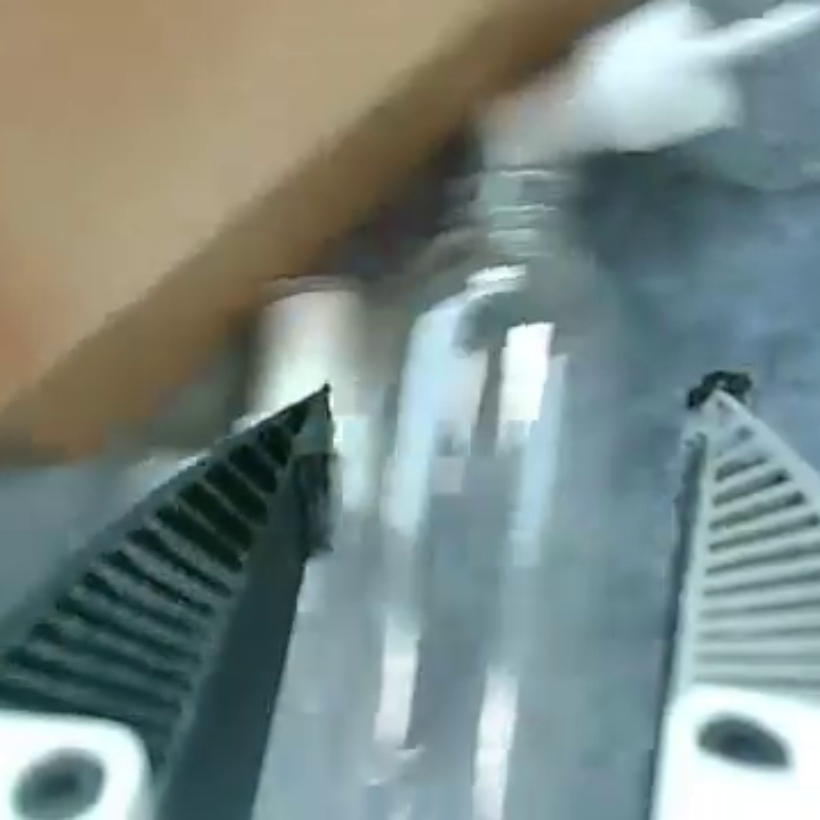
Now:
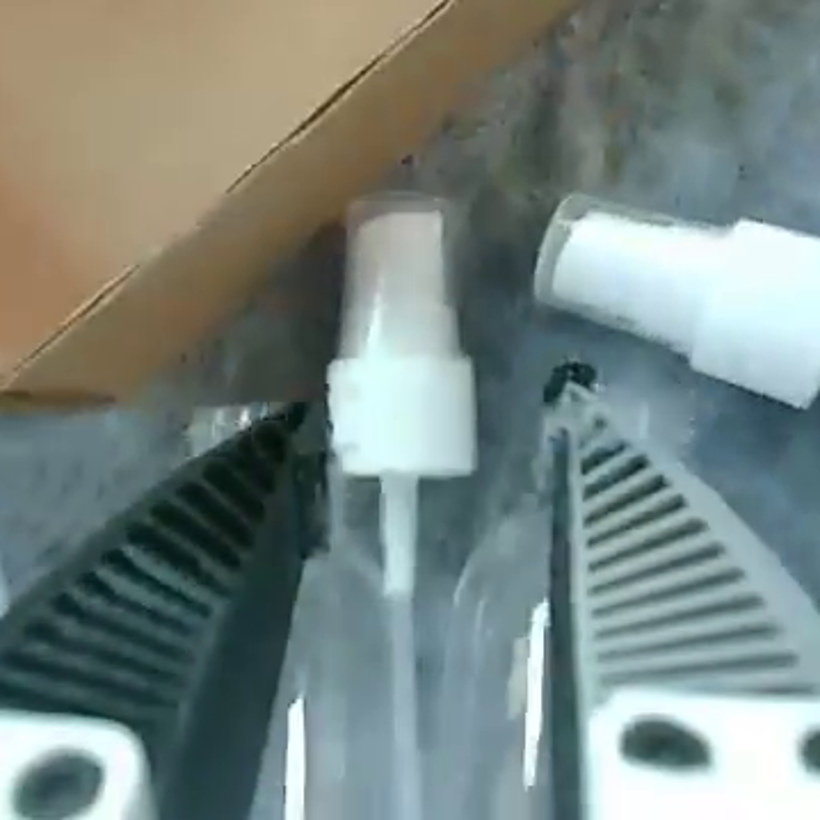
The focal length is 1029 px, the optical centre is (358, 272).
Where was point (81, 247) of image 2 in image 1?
[56, 324]
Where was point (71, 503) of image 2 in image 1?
[33, 546]
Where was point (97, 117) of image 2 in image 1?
[77, 216]
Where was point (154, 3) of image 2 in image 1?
[130, 125]
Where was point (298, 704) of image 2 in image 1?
hidden
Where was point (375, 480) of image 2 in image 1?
hidden
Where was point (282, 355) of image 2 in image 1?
[223, 415]
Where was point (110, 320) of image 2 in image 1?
[78, 367]
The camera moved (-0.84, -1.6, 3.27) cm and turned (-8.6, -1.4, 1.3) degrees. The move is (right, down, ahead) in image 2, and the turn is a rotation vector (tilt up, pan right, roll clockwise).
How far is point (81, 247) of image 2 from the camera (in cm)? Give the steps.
Match in image 1: (56, 324)
Lens distortion: small
With the camera's turn undone = (56, 324) rotated by (8.6, 1.4, -1.3) degrees = (82, 176)
Disparity in y = 176 - 247 = -71 px
Pixels from centre = 176 - 272 = -96 px
Depth = (focal length × move down - pixels from centre × move ahead) / disparity = (1029 × (-1.6) - (-96) × 3.27) / (-71) = (-1646.4 - (-313.92)) / (-71) = -1332.48 / (-71) = 18.8 cm
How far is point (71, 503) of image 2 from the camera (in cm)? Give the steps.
Match in image 1: (33, 546)
Lens distortion: small
With the camera's turn undone = (33, 546) rotated by (8.6, 1.4, -1.3) degrees = (74, 391)
Disparity in y = 391 - 503 = -112 px
Pixels from centre = 391 - 272 = 119 px
Depth = (focal length × move down - pixels from centre × move ahead) / disparity = (1029 × (-1.6) - 119 × 3.27) / (-112) = (-1646.4 - 389.13) / (-112) = -2035.53 / (-112) = 18.2 cm
